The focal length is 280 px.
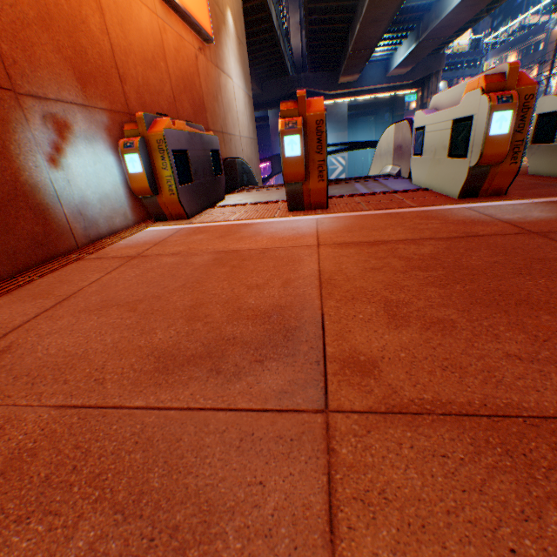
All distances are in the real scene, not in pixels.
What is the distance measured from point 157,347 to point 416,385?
96 centimetres

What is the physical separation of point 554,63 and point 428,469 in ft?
175

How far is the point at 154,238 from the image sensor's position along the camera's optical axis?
288 cm

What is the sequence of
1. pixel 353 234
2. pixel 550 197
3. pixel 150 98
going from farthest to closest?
pixel 150 98 → pixel 550 197 → pixel 353 234

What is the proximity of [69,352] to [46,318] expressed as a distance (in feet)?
1.54

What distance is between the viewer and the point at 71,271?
216 centimetres

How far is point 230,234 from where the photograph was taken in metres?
2.73

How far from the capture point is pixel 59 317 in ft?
4.82

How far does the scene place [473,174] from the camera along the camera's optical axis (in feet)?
9.61

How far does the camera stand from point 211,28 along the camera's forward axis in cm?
617

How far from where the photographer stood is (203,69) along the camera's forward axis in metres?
6.08

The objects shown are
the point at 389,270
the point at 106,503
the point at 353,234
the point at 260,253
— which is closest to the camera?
the point at 106,503

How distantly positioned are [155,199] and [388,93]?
133 ft

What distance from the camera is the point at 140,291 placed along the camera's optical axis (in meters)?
1.67

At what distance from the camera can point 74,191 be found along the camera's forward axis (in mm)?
2691

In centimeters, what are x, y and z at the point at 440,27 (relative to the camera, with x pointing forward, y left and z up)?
(1945, -1134, 1754)

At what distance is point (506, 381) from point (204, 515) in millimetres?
874

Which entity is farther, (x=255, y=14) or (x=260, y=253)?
(x=255, y=14)

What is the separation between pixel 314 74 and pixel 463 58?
4479 cm

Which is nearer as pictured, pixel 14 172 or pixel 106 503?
pixel 106 503

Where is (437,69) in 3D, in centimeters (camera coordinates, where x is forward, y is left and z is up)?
(3139, -1790, 2359)

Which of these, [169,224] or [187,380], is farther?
[169,224]

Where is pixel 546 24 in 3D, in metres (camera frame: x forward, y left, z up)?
(34.72, -33.36, 31.63)
